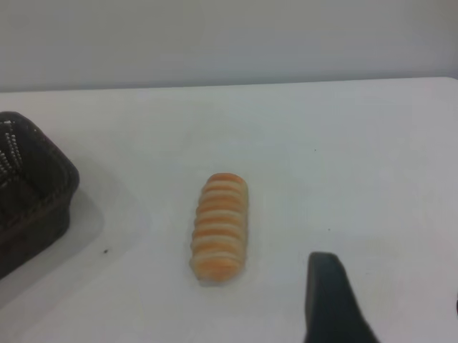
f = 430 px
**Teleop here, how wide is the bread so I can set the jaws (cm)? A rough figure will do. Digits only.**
6

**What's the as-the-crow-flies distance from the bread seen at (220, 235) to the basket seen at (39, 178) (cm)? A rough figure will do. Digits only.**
25

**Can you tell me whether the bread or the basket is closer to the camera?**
bread

